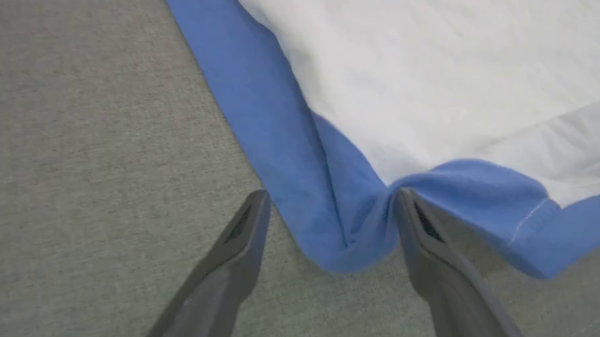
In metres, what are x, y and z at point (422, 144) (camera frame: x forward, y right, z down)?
(0.159, 0.061, -0.012)

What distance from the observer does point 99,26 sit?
168 millimetres

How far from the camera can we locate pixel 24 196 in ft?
0.439

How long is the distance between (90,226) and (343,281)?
106 millimetres

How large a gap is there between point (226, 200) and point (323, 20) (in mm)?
108

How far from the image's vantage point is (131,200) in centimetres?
13.8

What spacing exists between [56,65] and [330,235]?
0.491ft

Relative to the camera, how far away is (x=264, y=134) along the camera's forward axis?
155 mm

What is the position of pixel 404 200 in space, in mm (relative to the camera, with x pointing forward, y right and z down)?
(98, 32, 10)

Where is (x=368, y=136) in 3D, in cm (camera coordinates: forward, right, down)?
(15.2, 3.2, -1.5)

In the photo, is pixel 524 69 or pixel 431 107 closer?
pixel 431 107

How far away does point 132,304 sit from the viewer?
125mm

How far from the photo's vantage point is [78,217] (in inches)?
5.25

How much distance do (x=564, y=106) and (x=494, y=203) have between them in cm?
10.3

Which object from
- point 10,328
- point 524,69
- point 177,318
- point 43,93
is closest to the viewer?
point 177,318

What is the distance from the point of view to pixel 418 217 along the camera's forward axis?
3.61 inches

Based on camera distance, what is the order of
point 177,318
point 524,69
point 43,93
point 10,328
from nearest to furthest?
1. point 177,318
2. point 10,328
3. point 43,93
4. point 524,69

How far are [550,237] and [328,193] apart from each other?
107 mm

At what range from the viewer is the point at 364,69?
0.556 ft

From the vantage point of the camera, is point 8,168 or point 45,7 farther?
point 45,7

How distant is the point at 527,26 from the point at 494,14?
0.025 meters

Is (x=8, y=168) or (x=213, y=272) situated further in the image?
(x=8, y=168)

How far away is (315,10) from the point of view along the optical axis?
0.175 metres
